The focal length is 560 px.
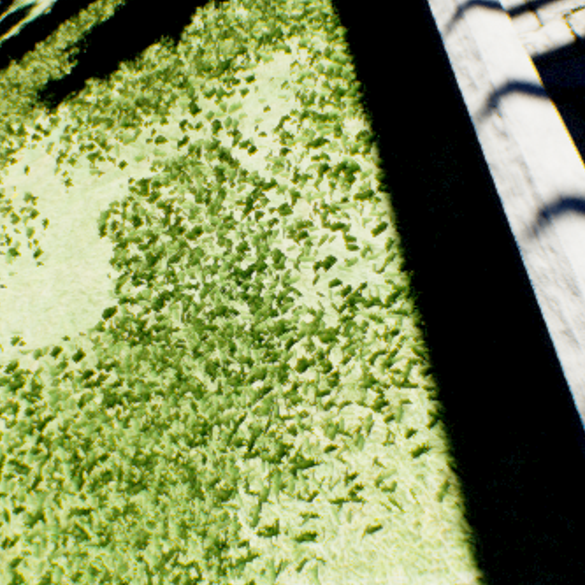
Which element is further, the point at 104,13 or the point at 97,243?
the point at 104,13

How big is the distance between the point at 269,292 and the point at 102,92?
5085 millimetres

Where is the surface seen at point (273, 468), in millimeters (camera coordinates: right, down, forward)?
(-124, 997, 3202)

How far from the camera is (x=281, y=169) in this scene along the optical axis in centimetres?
478

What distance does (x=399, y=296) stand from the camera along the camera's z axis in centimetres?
358

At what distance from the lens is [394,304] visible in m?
3.63

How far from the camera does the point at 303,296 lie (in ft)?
12.9

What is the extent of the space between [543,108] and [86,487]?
348cm

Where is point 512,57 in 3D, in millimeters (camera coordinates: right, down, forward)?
(1141, -1241, 3060)

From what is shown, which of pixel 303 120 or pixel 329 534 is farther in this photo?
pixel 303 120

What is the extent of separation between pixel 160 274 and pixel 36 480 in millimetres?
1819

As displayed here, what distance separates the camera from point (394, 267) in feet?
12.4

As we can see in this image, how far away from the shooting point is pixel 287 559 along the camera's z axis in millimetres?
2981

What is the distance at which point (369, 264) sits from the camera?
388cm

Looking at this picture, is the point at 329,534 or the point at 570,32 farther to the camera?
the point at 570,32

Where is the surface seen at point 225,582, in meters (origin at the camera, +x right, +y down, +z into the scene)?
(-0.37, 1.55, 3.01)

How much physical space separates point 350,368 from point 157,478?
1.39 meters

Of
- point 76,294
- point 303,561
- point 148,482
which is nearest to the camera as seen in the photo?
point 303,561

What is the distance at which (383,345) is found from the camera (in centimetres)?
349

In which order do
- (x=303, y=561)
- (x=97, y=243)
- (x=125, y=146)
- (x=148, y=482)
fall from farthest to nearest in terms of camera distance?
(x=125, y=146) > (x=97, y=243) > (x=148, y=482) > (x=303, y=561)

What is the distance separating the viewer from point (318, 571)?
290 centimetres

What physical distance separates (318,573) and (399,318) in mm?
1503

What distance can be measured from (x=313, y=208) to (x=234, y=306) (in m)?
0.98
